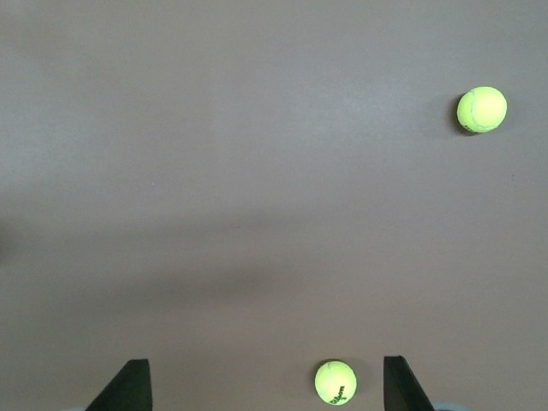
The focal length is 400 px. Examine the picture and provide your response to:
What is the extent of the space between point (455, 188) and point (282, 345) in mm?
391

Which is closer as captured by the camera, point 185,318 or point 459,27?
point 459,27

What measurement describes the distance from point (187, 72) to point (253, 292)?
0.370 m

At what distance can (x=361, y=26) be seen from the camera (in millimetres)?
601

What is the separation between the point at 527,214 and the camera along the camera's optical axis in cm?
62.3

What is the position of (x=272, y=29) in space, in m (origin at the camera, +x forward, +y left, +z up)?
(0.609, 0.002, 0.268)

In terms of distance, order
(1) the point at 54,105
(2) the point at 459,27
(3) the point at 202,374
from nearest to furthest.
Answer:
1. (2) the point at 459,27
2. (1) the point at 54,105
3. (3) the point at 202,374

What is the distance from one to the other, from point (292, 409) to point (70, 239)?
1.592 feet

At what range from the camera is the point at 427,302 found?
2.140 ft

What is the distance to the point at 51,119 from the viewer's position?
2.127 ft

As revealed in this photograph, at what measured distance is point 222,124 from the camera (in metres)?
0.633

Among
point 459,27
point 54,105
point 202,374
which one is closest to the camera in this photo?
point 459,27

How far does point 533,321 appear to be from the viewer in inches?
25.41

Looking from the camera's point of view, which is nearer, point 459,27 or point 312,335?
point 459,27

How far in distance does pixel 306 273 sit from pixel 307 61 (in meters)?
0.337

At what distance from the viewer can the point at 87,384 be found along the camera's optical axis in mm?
709

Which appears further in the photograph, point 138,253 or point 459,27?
point 138,253

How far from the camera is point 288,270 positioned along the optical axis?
2.162 feet

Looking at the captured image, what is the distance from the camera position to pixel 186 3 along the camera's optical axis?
0.612m

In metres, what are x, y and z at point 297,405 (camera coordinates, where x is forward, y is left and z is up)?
(0.692, -0.041, -0.358)

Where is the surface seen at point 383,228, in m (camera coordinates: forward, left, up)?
(0.640, -0.180, -0.038)

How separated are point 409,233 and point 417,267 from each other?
6.0 cm

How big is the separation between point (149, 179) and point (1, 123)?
0.251 m
